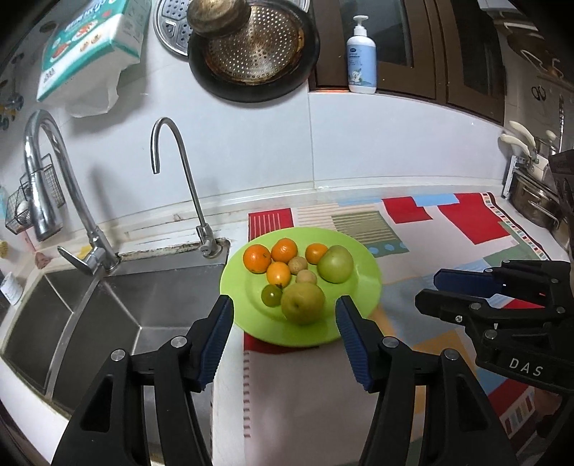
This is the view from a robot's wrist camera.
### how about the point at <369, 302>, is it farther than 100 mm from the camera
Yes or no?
Yes

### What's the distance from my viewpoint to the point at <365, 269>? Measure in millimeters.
About 294 mm

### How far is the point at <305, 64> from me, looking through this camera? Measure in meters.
About 0.281 m

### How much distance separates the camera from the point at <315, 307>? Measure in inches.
About 8.9 in

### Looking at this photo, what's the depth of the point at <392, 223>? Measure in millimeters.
About 406 mm

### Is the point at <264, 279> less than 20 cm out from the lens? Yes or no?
No

